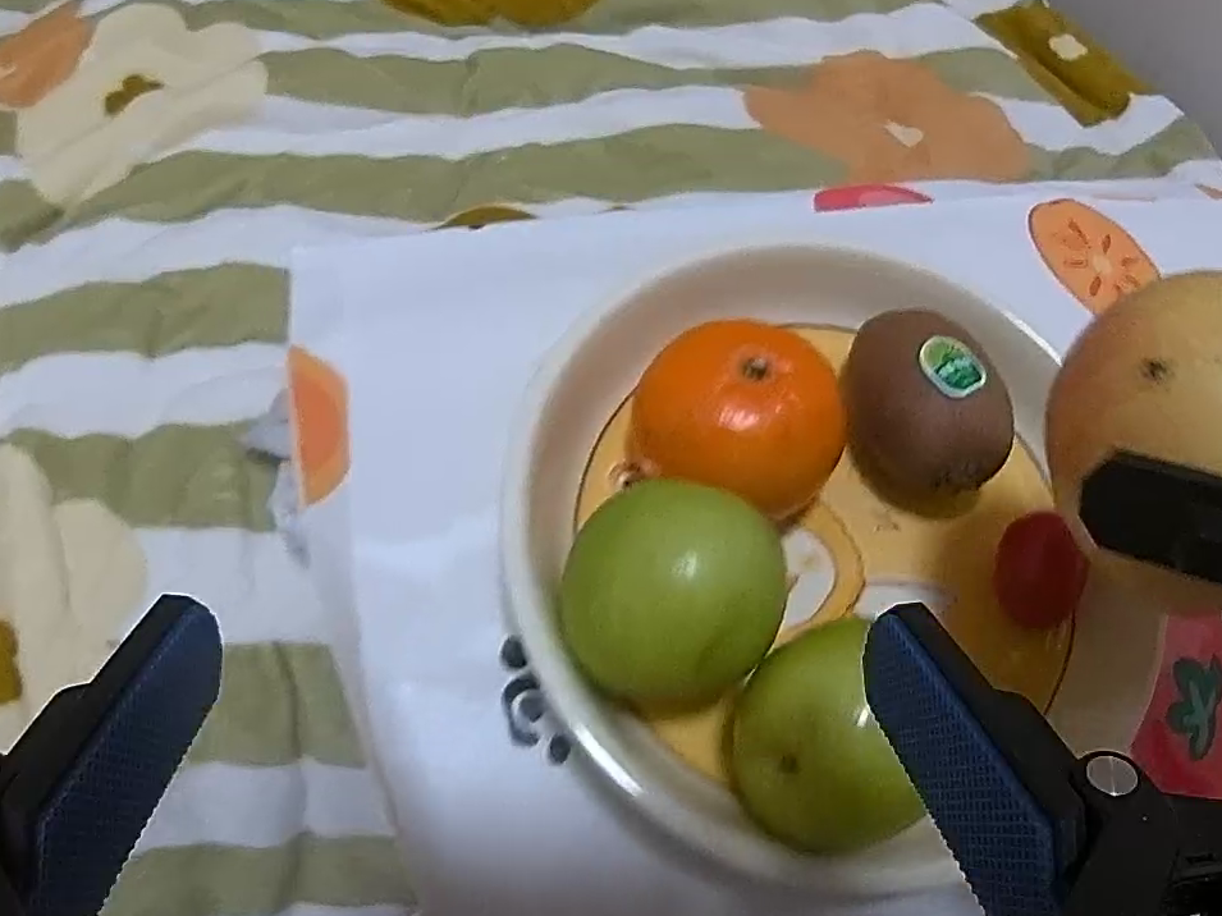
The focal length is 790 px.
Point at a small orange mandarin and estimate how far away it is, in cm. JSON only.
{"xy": [738, 404], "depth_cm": 18.9}
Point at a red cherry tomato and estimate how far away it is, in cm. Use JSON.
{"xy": [1037, 572], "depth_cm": 18.4}
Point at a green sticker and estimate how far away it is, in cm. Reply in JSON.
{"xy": [951, 365], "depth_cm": 20.4}
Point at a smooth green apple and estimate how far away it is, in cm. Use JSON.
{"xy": [817, 774], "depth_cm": 13.8}
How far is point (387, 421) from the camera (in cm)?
24.0
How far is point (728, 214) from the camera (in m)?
0.315
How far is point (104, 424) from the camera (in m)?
0.461
